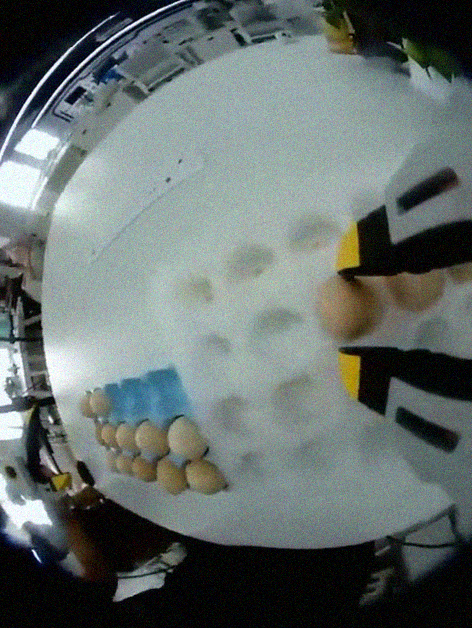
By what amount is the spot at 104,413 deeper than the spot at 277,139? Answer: 0.033 m
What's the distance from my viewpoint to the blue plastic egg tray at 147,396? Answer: 0.192 m
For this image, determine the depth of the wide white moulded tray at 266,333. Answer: 0.139 m
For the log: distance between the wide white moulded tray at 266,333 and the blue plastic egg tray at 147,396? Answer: 0.150 m
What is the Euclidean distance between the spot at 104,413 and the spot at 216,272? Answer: 0.235 m
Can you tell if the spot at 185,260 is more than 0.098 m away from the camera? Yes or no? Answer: yes
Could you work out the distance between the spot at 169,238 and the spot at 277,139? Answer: 0.170 m
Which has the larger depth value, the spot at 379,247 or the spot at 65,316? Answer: the spot at 65,316
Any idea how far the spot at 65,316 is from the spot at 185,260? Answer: 0.397 m
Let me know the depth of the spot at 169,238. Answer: 0.215 m
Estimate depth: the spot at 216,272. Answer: 0.160 m
